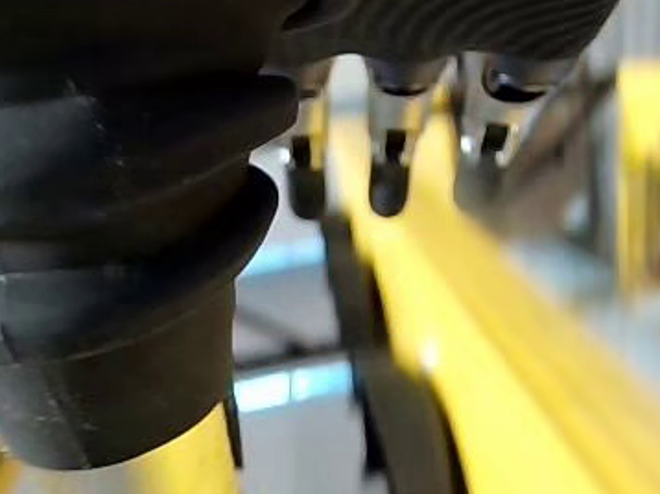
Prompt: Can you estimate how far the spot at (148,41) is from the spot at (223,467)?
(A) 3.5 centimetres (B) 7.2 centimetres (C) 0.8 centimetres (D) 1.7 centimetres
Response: (B)

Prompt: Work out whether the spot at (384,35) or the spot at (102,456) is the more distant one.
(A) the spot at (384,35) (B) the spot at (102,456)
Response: (A)

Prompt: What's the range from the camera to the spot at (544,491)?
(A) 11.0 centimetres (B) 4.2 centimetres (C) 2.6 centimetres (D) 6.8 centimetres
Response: (A)

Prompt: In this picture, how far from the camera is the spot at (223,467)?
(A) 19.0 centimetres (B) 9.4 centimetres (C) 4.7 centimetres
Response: (B)

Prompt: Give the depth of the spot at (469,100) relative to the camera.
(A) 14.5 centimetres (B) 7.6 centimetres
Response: (A)

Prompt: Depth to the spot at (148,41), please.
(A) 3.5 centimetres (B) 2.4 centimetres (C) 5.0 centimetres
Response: (C)

